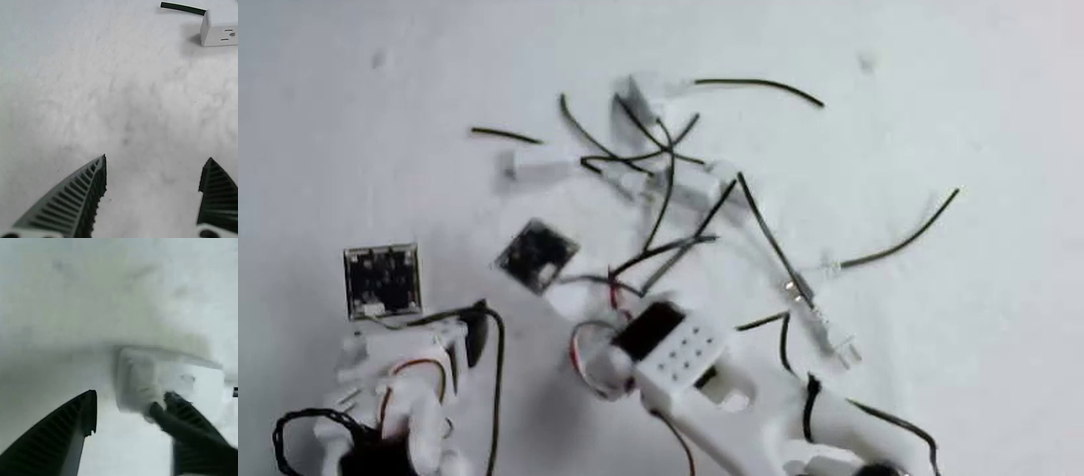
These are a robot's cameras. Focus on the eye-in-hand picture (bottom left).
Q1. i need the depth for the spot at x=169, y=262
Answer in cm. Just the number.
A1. 14.6

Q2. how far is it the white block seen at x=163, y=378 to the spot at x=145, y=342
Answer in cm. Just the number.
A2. 2.4

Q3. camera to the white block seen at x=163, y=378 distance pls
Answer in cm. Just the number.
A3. 13.5

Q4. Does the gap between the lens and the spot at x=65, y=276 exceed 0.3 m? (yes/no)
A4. no

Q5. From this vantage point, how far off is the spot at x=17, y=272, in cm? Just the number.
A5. 14.1

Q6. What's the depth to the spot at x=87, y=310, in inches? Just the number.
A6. 5.7

